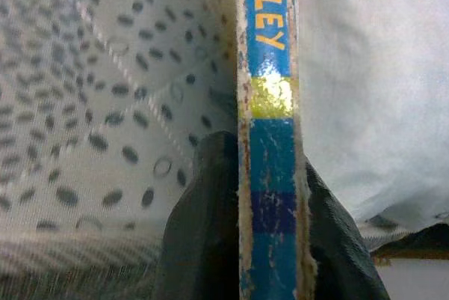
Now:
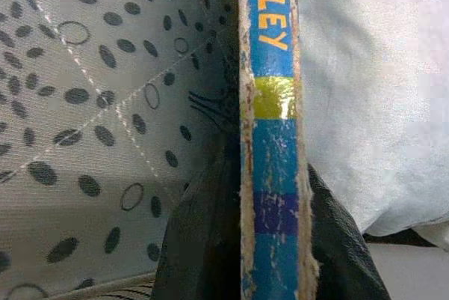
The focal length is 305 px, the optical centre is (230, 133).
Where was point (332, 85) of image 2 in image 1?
[336, 84]
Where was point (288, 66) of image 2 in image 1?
moved
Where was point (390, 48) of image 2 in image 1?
[387, 44]
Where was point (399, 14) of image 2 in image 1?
[394, 13]
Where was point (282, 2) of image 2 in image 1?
moved
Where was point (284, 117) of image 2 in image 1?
moved
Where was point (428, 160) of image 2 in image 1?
[433, 147]
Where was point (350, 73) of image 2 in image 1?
[352, 71]
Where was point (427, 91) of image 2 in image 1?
[426, 80]
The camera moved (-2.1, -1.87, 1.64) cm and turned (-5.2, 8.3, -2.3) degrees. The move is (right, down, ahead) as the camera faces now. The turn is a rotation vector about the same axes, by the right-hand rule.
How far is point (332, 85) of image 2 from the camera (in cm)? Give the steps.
Match in image 1: (336, 84)
Lens distortion: small
Without the rotation = (336, 84) rotated by (5.2, -8.3, 2.3) degrees = (292, 61)
Shift in x = 292 - 332 = -40 px
Pixels from centre = 292 - 230 = 62 px
Depth = (focal length * move right - pixels from centre * move ahead) / shift = (305 * (-2.1) - 62 * 1.64) / (-40) = (-640.5 - 101.68) / (-40) = -742.18 / (-40) = 18.6 cm
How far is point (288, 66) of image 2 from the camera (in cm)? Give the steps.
Match in image 1: it moved, so can't triangulate
Depth: about 6.4 cm
